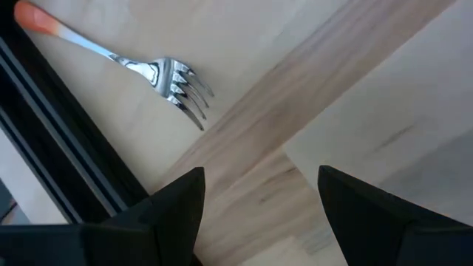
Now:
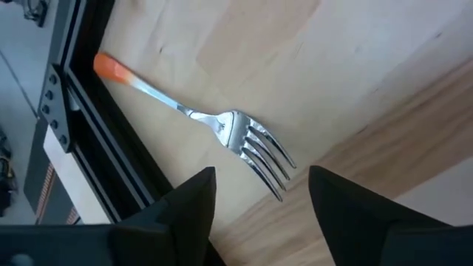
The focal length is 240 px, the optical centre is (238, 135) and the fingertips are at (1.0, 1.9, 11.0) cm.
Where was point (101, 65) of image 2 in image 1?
[21, 13]
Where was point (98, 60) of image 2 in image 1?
[18, 8]
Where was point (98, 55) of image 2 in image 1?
[19, 3]
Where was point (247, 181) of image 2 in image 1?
[181, 128]
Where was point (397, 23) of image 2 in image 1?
out of view
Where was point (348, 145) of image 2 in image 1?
[265, 81]
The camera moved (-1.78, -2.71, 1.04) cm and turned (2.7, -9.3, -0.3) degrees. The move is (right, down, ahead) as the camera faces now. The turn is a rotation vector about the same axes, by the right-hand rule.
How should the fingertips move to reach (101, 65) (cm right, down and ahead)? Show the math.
Same point in image 1: (21, 13)
Lens distortion: small
Without the rotation = (21, 13) rotated by (-2.7, 9.3, 0.3) degrees = (87, 39)
Disparity in y = 39 - 65 = -26 px
Pixels from centre = 39 - 135 = -96 px
Depth = (focal length * move down - pixels from centre * move ahead) / disparity = (240 * (-2.71) - (-96) * 1.04) / (-26) = (-650.4 - (-99.84)) / (-26) = -550.56 / (-26) = 21.2 cm
Right of the camera: about -12.2 cm
Down from the camera: about -6.3 cm
From the fingertips = (right, down, depth) - fingertips = (-12.2, -6.3, 21.2) - (1.0, 1.9, 11.0) = (-13.2, -8.2, 10.2) cm
Between the fingers? no
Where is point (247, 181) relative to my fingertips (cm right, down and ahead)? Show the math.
Same point in image 1: (181, 128)
Lens distortion: small
Without the rotation = (181, 128) rotated by (-2.7, 9.3, 0.3) degrees = (221, 139)
Disparity in y = 139 - 181 = -42 px
Pixels from centre = 139 - 135 = 4 px
Depth = (focal length * move down - pixels from centre * move ahead) / disparity = (240 * (-2.71) - 4 * 1.04) / (-42) = (-650.4 - 4.16) / (-42) = -654.56 / (-42) = 15.6 cm
Right of the camera = (x - centre x) * depth / focal length = (247 - 238) * 15.6 / 240 = 0.6 cm
Down from the camera = (y - centre y) * depth / focal length = (181 - 135) * 15.6 / 240 = 3.0 cm
From the fingertips = (right, down, depth) - fingertips = (0.6, 3.0, 15.6) - (1.0, 1.9, 11.0) = (-0.4, 1.1, 4.6) cm
Between the fingers? no
